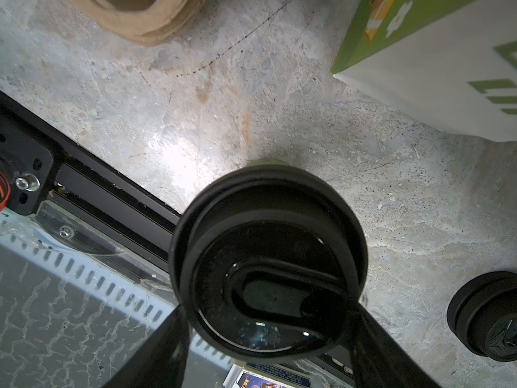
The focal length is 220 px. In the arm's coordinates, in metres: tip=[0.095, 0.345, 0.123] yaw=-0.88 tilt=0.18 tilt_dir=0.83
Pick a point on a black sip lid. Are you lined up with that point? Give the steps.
Black sip lid: pixel (268, 262)
Spot straight below the gripper: (265, 315)
Offset right in the picture ≈ 0.002 m
Offset up in the picture ≈ 0.029 m
Picture right, in the arm's axes = (cos(yaw), sin(yaw)) = (cos(-0.88), sin(-0.88)) = (0.637, -0.771)
Picture up, in the arm's axes = (-sin(yaw), cos(yaw)) = (0.771, 0.637)
Move = offset right × picture right + offset up × picture up = 0.002 × (0.637, -0.771) + 0.029 × (0.771, 0.637) = (0.024, 0.017) m
Target = tip + move = (0.095, 0.345) + (0.024, 0.017) = (0.119, 0.362) m
Distance to move = √(0.024² + 0.017²) = 0.029 m
Lined up (within 0.02 m)? 0.029 ≥ 0.02, so no
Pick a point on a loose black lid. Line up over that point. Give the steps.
Loose black lid: pixel (499, 315)
Spot straight below the gripper: (265, 315)
Offset right in the picture ≈ 0.220 m
Offset up in the picture ≈ -0.090 m
Picture right, in the arm's axes = (cos(yaw), sin(yaw)) = (cos(-0.88), sin(-0.88)) = (0.637, -0.771)
Picture up, in the arm's axes = (-sin(yaw), cos(yaw)) = (0.771, 0.637)
Move = offset right × picture right + offset up × picture up = 0.220 × (0.637, -0.771) + (-0.090) × (0.771, 0.637) = (0.071, -0.227) m
Target = tip + move = (0.095, 0.345) + (0.071, -0.227) = (0.166, 0.118) m
Distance to move = √(0.071² + (-0.227)²) = 0.238 m
Lined up already (within 0.02 m)? 0.238 ≥ 0.02, so no
